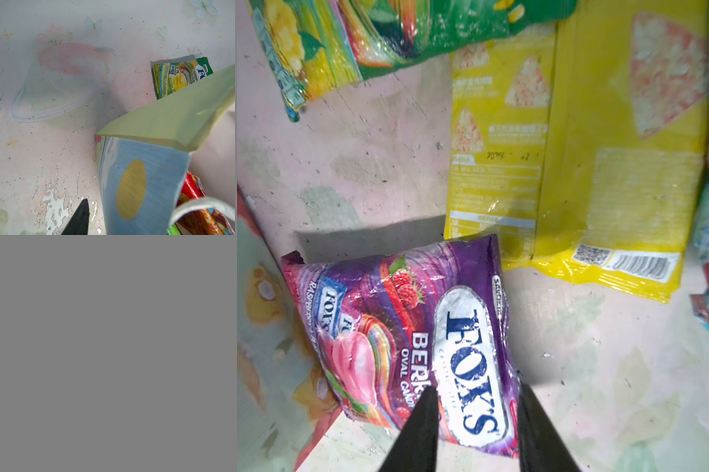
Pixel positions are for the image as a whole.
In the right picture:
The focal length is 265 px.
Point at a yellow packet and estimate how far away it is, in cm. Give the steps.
Pixel: (599, 183)
Endpoints: (548, 134), (706, 153)
Apparent size = √((706 - 548)² + (153 - 134)²) = 159 px
Actual size ≈ 6.5 cm
Depth = focal length · actual size / apparent size = 265 · 6.5 / 159 = 10.8 cm
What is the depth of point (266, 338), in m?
0.167
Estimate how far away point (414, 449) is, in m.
0.066
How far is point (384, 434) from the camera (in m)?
0.224
